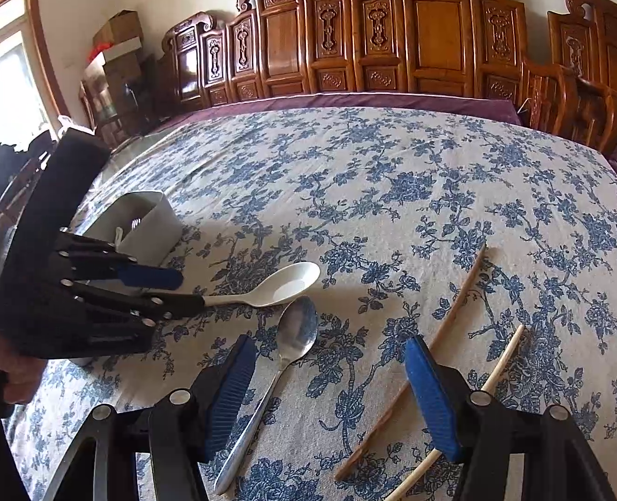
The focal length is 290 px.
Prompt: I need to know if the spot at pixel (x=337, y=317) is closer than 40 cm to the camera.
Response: yes

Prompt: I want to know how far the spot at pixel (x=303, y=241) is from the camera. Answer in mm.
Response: 258

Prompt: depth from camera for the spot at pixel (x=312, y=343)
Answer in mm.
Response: 181

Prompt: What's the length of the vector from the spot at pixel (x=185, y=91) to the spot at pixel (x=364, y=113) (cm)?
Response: 156.3

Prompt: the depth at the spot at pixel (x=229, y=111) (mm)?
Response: 1217

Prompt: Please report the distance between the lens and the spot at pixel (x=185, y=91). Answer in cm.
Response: 151.3

